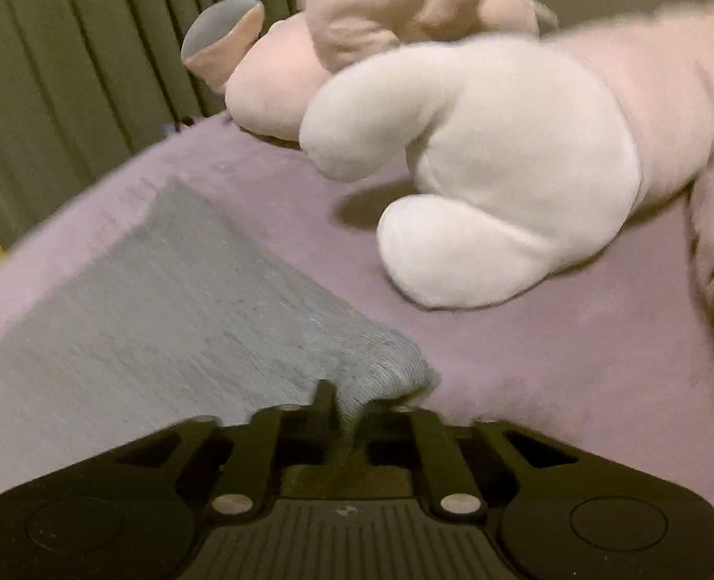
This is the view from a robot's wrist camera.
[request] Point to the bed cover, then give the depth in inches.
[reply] 549,364, 7.4 inches
